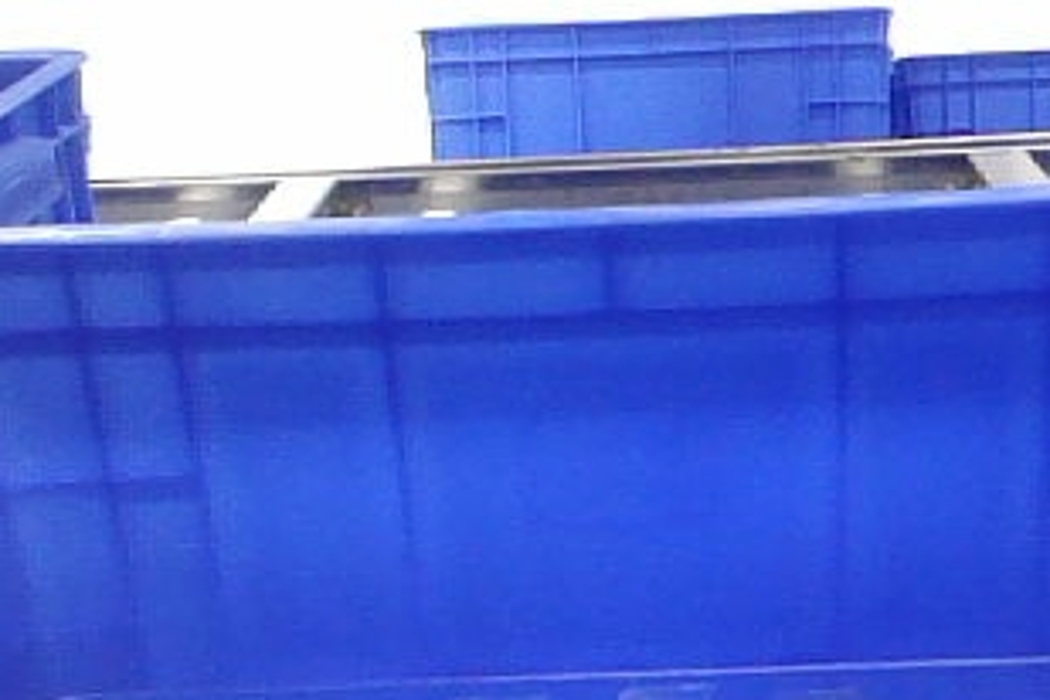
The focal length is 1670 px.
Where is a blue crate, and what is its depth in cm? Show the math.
Pixel: (749, 79)
Endpoints: (431, 95), (889, 73)
Size in pixels = √((889 - 431)² + (95 - 73)²) = 459 px
Real size ≈ 42.4 cm
Depth = focal length · real size / size in pixels = 1670 · 42.4 / 459 = 154.3 cm
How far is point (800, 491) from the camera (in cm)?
53.2
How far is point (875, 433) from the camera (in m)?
0.52
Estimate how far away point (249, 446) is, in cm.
52.7
